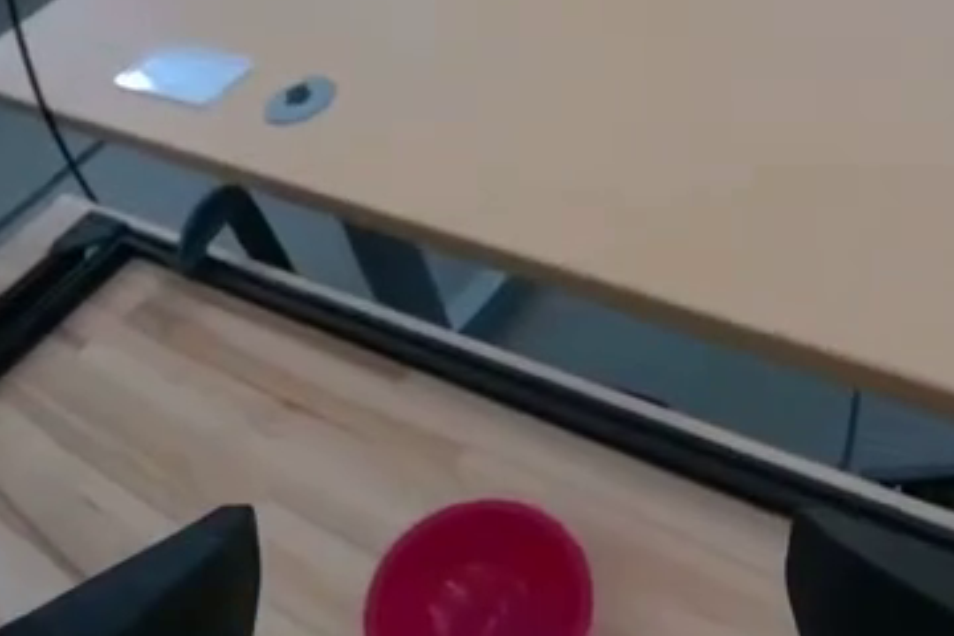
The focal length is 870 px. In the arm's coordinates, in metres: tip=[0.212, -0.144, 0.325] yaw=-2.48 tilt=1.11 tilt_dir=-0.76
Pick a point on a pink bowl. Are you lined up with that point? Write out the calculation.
Pink bowl: pixel (478, 605)
Where the gripper would land if lowered straight down: below the image
Offset right in the image ≈ -0.090 m
Offset up in the image ≈ 0.165 m
Image right, in the arm's axes = (cos(yaw), sin(yaw)) = (cos(-2.48), sin(-2.48)) = (-0.789, -0.614)
Image up, in the arm's axes = (-sin(yaw), cos(yaw)) = (0.614, -0.789)
Move = offset right × image right + offset up × image up = -0.090 × (-0.789, -0.614) + 0.165 × (0.614, -0.789) = (0.172, -0.075) m
Goal = tip + move = (0.212, -0.144) + (0.172, -0.075) = (0.384, -0.219) m
Distance to move = √(0.172² + (-0.075)²) = 0.188 m
Lined up (within 0.02 m)? 0.188 ≥ 0.02, so no
